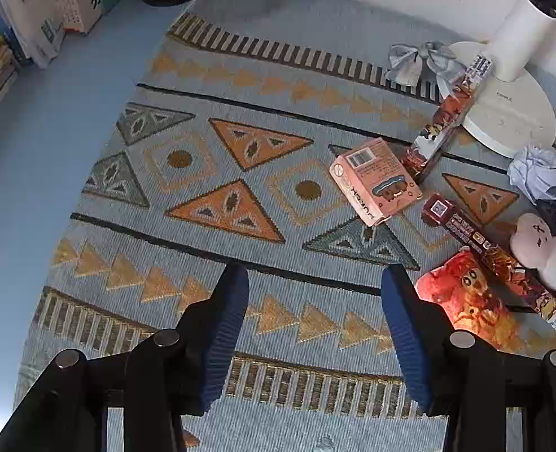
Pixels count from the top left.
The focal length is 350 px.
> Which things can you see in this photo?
There is a patterned rug, a small orange-pink box, long narrow wrapped items, a shiny red packet, crumpled grey pieces, a round white base and dark gripper fingers.
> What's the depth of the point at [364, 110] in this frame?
0.28 m.
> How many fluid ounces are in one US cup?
8 fluid ounces
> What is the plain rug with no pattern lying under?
The rug isn't plain; it has triangles, diamonds and stripes on it, and small items are lying on top of it.
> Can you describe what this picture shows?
A dark two-fingered gripper is held over a patterned rug with a few small items scattered on its right side.
